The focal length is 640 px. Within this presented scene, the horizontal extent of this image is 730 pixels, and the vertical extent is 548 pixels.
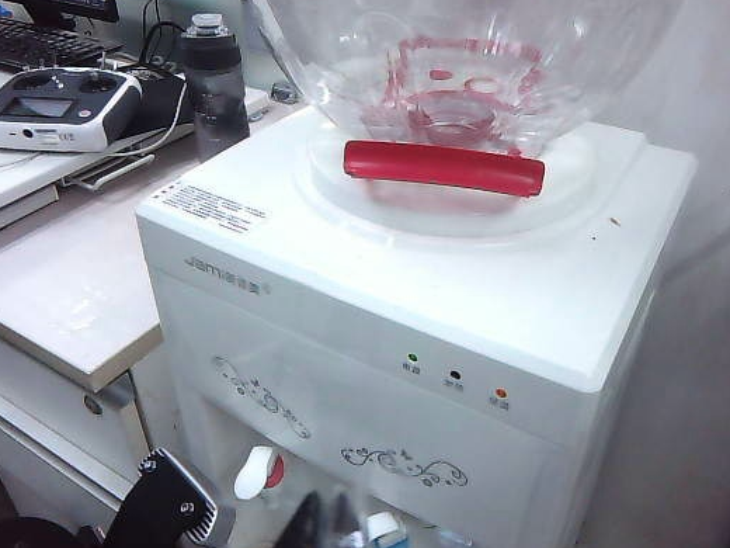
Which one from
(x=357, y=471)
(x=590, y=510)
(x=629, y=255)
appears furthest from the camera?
(x=590, y=510)

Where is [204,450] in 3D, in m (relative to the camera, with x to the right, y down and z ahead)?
(-0.128, 0.141, 0.522)

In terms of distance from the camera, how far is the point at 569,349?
11.92 inches

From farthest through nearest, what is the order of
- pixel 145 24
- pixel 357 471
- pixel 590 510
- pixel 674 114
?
pixel 145 24, pixel 590 510, pixel 674 114, pixel 357 471

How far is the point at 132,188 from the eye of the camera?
33.07 inches

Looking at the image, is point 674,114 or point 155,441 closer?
point 674,114

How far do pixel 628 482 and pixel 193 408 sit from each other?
497mm

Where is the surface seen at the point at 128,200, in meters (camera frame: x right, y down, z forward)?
(-0.299, -0.094, 0.816)

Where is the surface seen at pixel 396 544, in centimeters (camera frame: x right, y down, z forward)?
(2.1, 17.5, 42.3)

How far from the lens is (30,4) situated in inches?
41.87

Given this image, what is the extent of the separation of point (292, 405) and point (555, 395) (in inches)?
7.08

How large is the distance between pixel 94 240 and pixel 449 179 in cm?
53.7

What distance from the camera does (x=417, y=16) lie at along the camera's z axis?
0.930 feet

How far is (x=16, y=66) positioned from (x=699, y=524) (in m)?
1.117

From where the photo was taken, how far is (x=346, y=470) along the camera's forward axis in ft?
1.358

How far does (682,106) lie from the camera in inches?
19.24

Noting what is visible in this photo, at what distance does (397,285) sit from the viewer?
34.1 centimetres

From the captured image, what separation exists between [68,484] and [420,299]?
24.51 inches

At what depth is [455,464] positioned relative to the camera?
355mm

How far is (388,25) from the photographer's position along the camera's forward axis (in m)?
0.291

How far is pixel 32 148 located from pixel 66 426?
0.330 metres

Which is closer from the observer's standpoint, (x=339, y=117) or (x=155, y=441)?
(x=339, y=117)

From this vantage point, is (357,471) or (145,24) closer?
(357,471)
